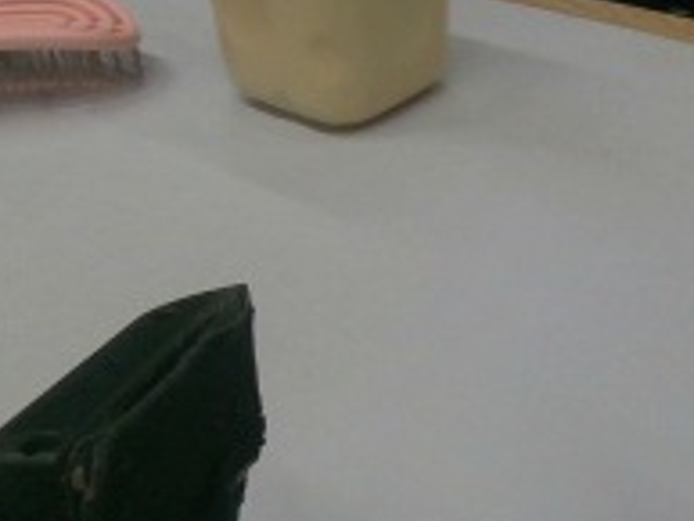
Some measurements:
Q1. What is the depth value of point [210, 512]?
A1. 8.4 centimetres

Q2. Work out how far point [372, 66] is from the camera's viewpoint.
A2. 33.3 centimetres

Q3. Is the distance from the camera to point [526, 386] smaller than the distance from the camera to point [231, 213]? True or false?
A3. true

Q4. How far away from the viewer does point [501, 1] sit?
A4. 48.1 centimetres

